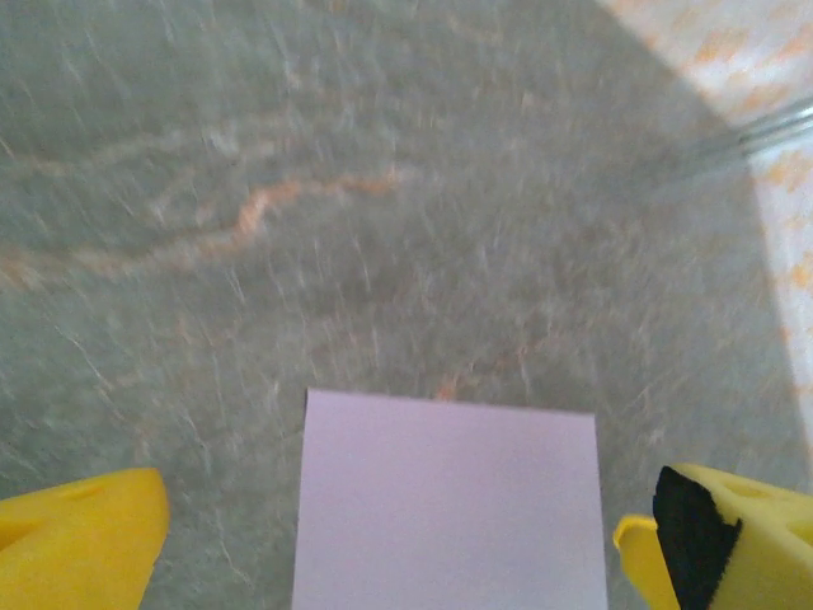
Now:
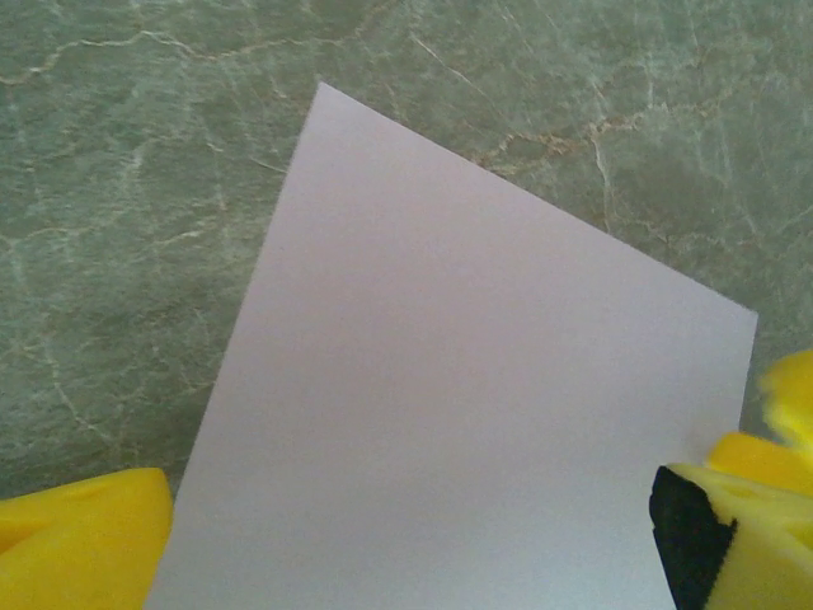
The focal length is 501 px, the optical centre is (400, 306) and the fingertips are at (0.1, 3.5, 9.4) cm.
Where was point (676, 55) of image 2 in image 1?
[562, 301]
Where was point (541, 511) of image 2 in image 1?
out of view
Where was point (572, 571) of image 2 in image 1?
out of view
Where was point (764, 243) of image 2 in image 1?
[616, 419]
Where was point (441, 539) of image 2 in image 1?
out of view
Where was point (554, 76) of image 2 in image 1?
[498, 319]
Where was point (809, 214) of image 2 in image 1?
[640, 398]
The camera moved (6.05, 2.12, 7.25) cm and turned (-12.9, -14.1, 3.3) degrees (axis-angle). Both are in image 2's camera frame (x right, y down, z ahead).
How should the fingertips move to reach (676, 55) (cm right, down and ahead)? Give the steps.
In image 1: (562, 301)
Lens distortion: small
Corrected for the turn = (562, 301) rotated by (12.9, 14.1, -3.3) degrees = (718, 163)
Parallax in y = 163 - 55 = 108 px
Pixels from centre = 163 - 306 = -143 px
Depth = (focal length · move down - pixels from centre · move ahead) / parallax = (501 · 2.12 - (-143) · 7.25) / 108 = (1062.12 - (-1036.75)) / 108 = 2098.87 / 108 = 19.4 cm
Right of the camera = (x - centre x) · depth / focal length = (676 - 400) · 19.4 / 501 = 10.7 cm
Down from the camera = (y - centre y) · depth / focal length = (55 - 306) · 19.4 / 501 = -9.7 cm
Offset = (right, down, depth) - fingertips = (10.7, -9.7, 19.4) - (0.1, 3.5, 9.4) = (10.6, -13.2, 10.0) cm
Between the fingers? no
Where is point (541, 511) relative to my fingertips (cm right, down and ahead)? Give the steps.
In image 1: out of view, so can't triangulate
Depth by eye ≈ 15.5 cm
Right of the camera = (x - centre x) · depth / focal length = (541 - 400) · 15.5 / 501 = 4.4 cm
Down from the camera = (y - centre y) · depth / focal length = (511 - 306) · 15.5 / 501 = 6.3 cm
Offset = (right, down, depth) - fingertips = (4.4, 6.3, 15.5) - (0.1, 3.5, 9.4) = (4.3, 2.8, 6.1) cm
Between the fingers? no
